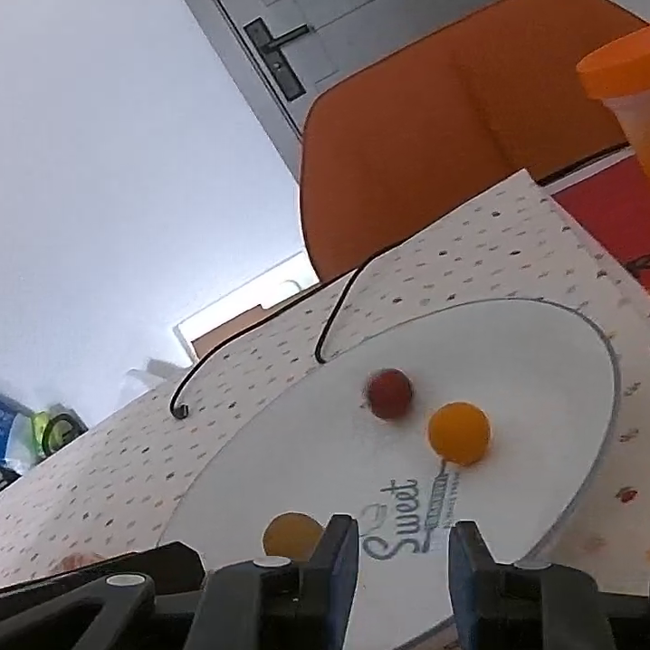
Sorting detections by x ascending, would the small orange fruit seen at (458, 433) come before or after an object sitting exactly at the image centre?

After

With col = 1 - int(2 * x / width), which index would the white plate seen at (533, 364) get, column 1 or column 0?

Column 0

